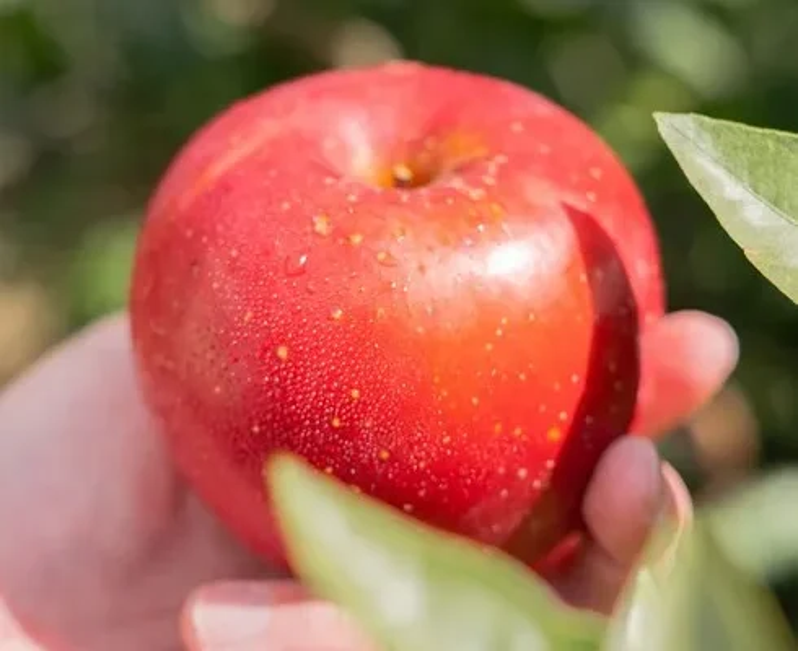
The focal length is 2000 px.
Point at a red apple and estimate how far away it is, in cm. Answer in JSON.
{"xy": [396, 298], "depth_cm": 28.6}
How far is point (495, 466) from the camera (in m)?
0.297
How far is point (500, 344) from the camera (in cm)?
28.9
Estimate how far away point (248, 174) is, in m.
0.300
